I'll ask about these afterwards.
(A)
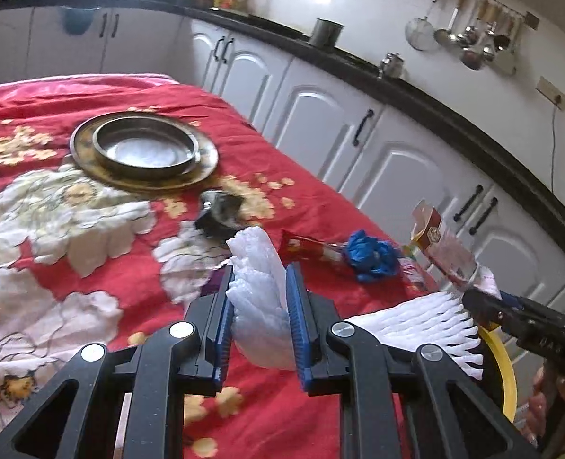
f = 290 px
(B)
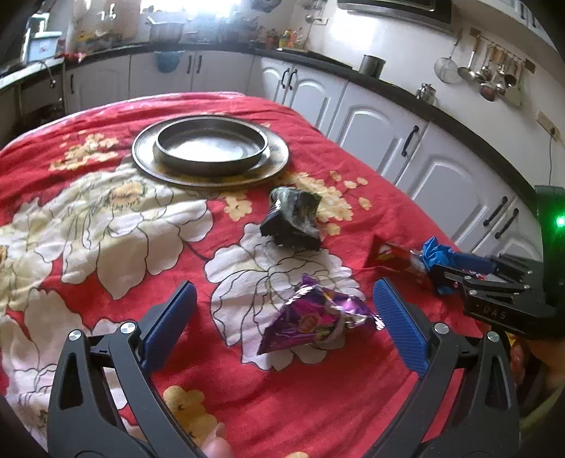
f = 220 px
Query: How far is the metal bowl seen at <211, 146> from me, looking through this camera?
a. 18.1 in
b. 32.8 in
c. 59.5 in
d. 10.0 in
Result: d. 10.0 in
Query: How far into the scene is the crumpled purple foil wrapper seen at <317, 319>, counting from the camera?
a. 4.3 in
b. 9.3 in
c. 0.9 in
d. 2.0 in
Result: a. 4.3 in
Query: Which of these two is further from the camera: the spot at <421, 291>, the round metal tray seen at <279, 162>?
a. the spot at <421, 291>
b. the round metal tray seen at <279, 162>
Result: b. the round metal tray seen at <279, 162>
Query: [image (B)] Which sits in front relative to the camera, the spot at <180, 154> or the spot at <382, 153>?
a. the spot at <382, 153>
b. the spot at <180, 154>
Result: b. the spot at <180, 154>
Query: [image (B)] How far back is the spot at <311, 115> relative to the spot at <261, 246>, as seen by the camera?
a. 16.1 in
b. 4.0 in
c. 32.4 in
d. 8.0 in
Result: c. 32.4 in
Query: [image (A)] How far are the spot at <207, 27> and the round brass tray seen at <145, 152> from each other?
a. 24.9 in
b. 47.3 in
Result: b. 47.3 in
